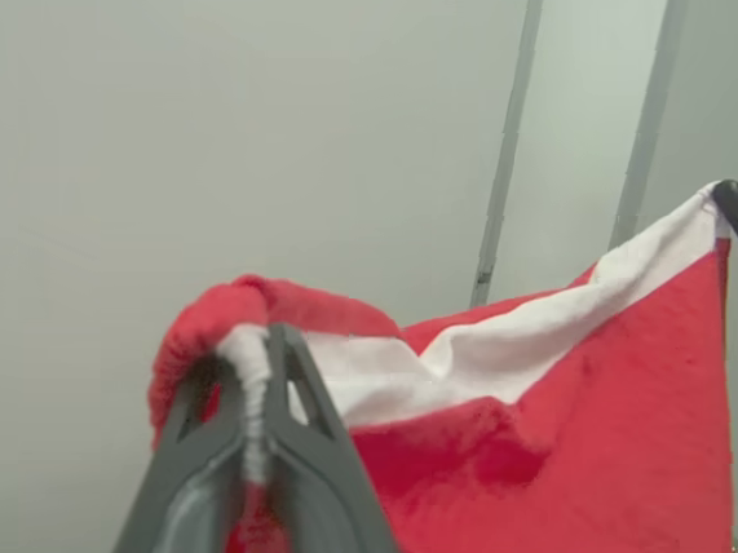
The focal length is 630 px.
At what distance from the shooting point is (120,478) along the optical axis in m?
0.710

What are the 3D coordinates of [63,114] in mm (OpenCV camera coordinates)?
(-250, -135, 499)

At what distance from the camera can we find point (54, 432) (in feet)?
2.048

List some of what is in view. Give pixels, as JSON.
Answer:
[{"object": "hanging red garment", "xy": [577, 501]}]

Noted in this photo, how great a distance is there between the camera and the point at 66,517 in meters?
0.663

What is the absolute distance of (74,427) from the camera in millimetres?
642

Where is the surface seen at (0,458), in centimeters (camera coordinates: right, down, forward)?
(-36.3, 18.1, 57.8)

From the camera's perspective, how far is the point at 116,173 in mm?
547

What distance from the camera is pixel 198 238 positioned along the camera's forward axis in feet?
2.073

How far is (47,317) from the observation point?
0.566 meters

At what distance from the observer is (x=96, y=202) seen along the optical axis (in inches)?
21.31

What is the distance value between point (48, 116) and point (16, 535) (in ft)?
1.437
